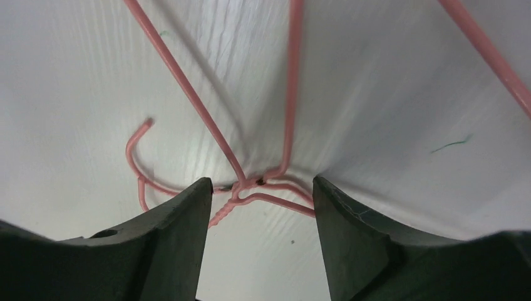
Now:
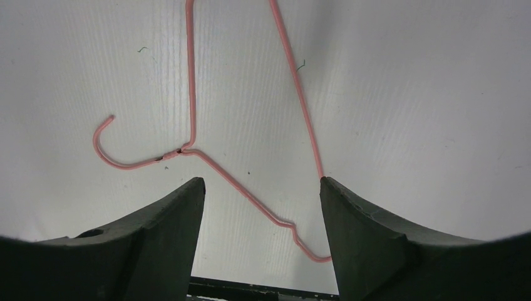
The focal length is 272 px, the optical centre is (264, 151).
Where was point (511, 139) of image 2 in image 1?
out of view
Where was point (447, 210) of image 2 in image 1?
out of view
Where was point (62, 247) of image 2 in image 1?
on the gripper
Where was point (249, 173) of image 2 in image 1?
[293, 243]
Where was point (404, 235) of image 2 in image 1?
on the gripper
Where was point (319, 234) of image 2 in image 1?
out of view
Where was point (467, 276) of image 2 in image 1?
on the gripper
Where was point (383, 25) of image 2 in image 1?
out of view
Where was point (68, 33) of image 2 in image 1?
out of view
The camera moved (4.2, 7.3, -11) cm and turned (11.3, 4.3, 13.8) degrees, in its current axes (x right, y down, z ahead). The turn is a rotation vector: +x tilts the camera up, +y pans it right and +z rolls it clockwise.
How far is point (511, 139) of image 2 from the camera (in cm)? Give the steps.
In image 1: out of view, so can't triangulate
Depth by eye ~ 25.1 cm
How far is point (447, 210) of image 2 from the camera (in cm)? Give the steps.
In image 1: out of view, so can't triangulate
Depth by eye ~ 29.6 cm
